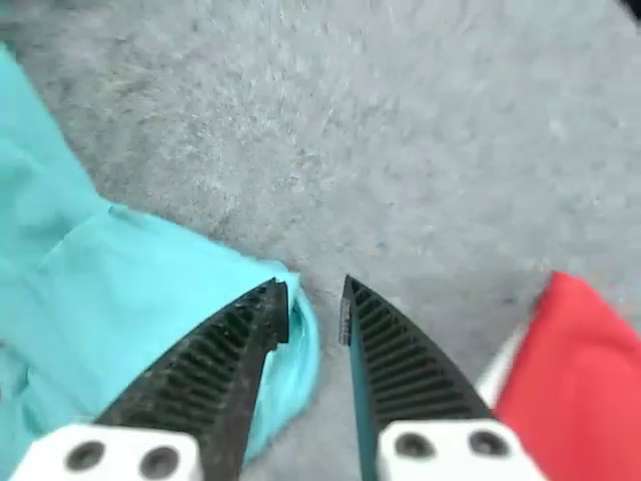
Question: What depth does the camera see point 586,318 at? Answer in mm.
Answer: approx. 275 millimetres

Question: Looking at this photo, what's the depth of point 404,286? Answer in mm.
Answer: approx. 271 millimetres

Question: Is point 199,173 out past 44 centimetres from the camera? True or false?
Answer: false

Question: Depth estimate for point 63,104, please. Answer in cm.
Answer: approx. 24.4 centimetres

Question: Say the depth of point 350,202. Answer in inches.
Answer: approx. 10.6 inches

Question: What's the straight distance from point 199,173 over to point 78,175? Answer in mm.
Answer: approx. 60 millimetres

